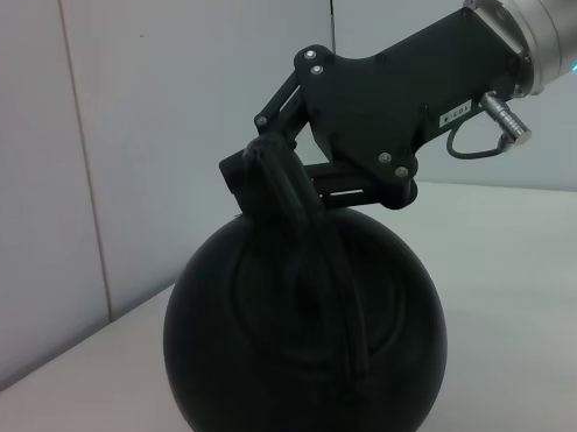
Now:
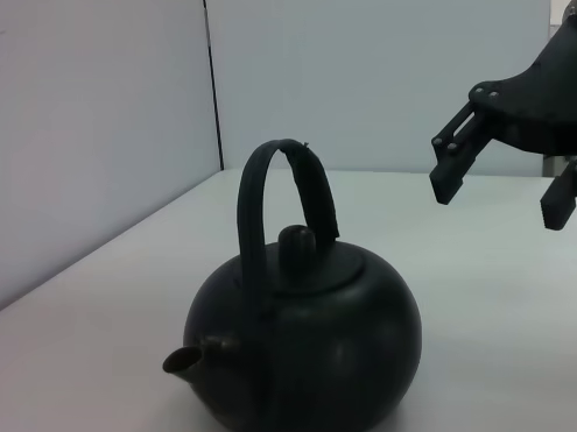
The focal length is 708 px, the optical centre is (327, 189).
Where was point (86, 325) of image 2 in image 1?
hidden
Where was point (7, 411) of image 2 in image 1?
[132, 418]
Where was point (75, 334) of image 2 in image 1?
hidden
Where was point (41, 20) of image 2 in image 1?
[177, 25]
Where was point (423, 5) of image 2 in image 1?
hidden
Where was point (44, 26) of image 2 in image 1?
[180, 31]
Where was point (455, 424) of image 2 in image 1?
out of view
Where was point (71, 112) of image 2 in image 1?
[201, 117]
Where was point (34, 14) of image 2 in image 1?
[171, 20]
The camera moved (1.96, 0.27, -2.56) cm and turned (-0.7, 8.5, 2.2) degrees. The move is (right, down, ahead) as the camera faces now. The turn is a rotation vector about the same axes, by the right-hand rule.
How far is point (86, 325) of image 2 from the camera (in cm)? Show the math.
In image 1: hidden, so can't triangulate
Depth: about 53.4 cm
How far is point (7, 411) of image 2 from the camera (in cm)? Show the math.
In image 1: (132, 418)
Lens distortion: small
Without the rotation = (132, 418) rotated by (0.7, -8.5, -2.2) degrees = (24, 430)
Shift in y = 430 - 411 = 19 px
Pixels from centre = 430 - 189 = 241 px
Depth = (focal length * move down - pixels from centre * move ahead) / shift = (708 * 0.27 - 241 * (-2.56)) / 19 = (191.16 - (-616.96)) / 19 = 808.12 / 19 = 42.5 cm
